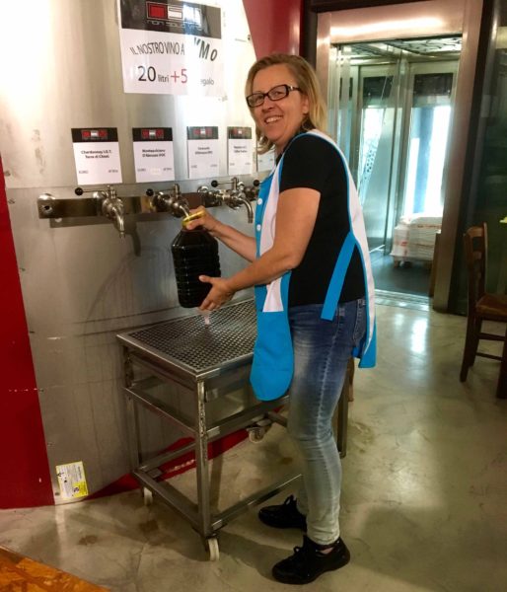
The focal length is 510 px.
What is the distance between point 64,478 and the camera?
6.27 feet

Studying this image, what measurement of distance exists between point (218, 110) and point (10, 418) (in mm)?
1348

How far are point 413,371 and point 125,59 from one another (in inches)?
90.8

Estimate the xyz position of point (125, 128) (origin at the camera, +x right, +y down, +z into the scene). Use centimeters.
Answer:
(-42, -55, 168)

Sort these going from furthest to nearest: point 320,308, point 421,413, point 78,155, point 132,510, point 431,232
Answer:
point 431,232 > point 421,413 > point 132,510 > point 78,155 > point 320,308

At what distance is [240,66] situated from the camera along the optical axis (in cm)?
194

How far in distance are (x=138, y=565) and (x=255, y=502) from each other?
44cm

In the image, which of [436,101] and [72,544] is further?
[436,101]

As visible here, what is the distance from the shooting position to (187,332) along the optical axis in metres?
1.84

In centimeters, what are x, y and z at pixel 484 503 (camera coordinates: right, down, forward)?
(88, 79, 194)

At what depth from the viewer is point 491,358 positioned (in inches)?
115

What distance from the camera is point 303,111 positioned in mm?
1357

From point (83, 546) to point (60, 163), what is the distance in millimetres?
1291

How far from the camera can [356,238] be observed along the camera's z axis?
52.9 inches

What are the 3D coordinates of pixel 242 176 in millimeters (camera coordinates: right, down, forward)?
(-46, -489, 2070)

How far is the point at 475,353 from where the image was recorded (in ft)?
9.62

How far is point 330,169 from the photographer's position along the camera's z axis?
4.14 feet

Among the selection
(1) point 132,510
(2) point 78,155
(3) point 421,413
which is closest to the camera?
(2) point 78,155

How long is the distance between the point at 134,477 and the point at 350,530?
831 millimetres

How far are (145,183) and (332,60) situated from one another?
216cm

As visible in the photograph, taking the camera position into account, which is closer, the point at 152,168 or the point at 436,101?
the point at 152,168

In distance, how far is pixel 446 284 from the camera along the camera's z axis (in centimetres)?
391

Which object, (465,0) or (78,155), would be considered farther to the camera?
(465,0)
